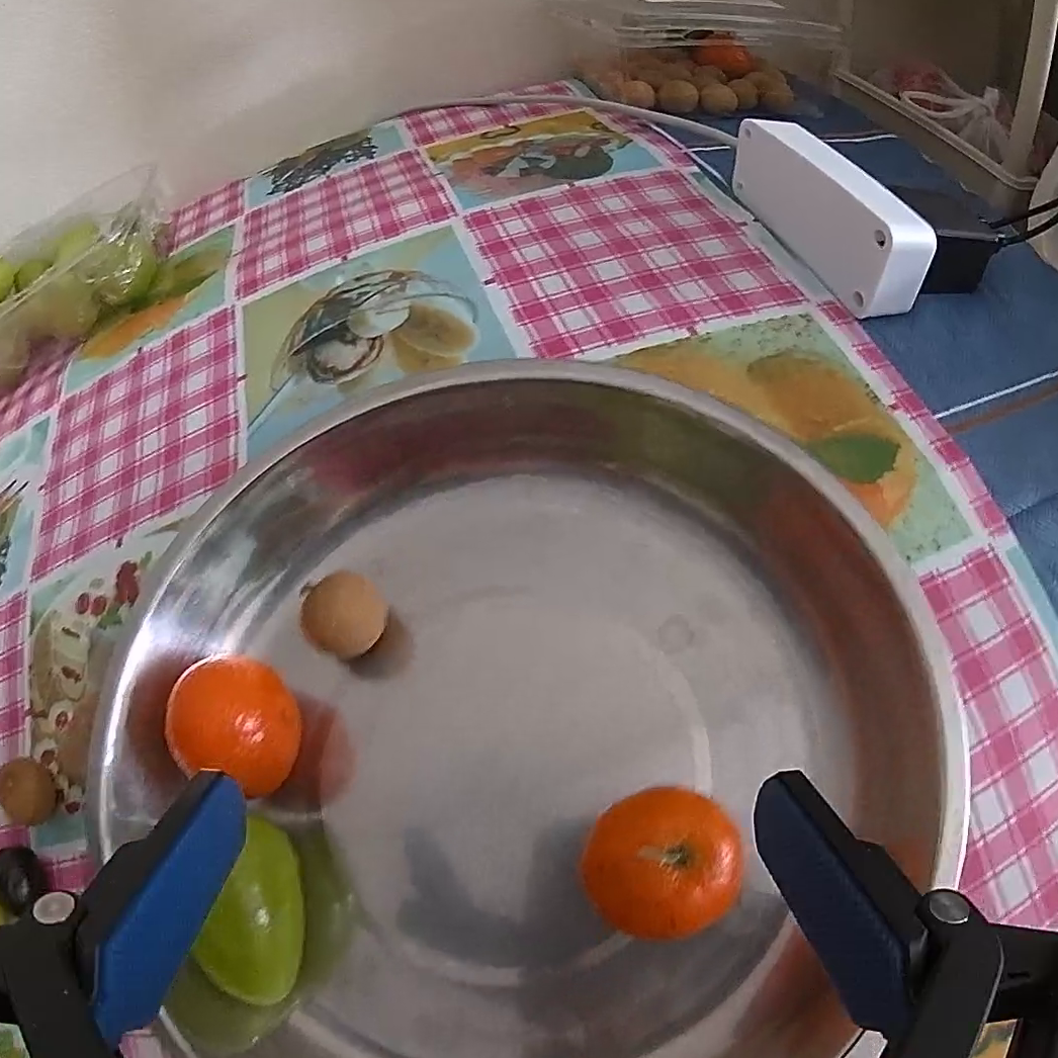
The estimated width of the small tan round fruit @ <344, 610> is 2.4 cm.
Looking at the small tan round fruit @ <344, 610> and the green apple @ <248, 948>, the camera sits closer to the green apple.
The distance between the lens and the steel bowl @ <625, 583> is 18.0 cm.
